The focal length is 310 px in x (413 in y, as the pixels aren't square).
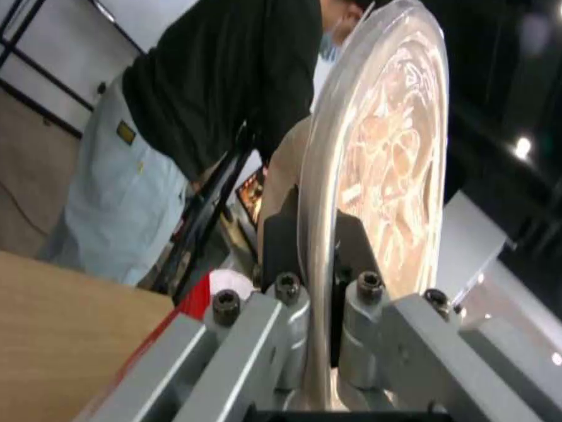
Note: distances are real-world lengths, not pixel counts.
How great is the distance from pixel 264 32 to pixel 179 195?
420 mm

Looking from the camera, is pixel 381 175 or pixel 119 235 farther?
pixel 119 235

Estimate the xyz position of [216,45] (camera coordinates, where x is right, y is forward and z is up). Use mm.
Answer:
(-162, 760, 308)

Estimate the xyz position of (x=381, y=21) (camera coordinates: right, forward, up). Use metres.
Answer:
(0.043, 0.129, 0.060)

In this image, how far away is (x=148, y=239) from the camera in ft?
2.838

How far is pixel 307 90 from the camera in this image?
806 mm

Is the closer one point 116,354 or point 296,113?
point 116,354

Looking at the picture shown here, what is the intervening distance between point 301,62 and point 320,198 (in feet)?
2.372

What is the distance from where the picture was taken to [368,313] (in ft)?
0.310

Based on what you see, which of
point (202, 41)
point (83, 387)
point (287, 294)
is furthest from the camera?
point (202, 41)

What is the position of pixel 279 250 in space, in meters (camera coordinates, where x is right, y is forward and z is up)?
(-0.001, 0.116, -0.011)

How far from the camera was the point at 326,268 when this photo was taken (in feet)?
0.354

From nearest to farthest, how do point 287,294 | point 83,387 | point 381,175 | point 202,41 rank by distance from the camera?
point 287,294 < point 381,175 < point 83,387 < point 202,41

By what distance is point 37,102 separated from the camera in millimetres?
2067

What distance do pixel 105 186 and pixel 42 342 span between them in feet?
1.415

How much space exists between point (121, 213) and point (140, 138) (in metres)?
0.157

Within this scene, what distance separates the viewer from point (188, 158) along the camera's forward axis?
2.856 feet

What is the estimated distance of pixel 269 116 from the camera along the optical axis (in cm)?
81.7

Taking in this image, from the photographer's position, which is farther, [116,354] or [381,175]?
[116,354]

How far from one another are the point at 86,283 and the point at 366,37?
1.952 feet

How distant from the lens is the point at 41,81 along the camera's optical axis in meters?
2.029

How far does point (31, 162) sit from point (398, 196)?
2.280 metres

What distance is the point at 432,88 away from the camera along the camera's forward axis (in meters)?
0.177
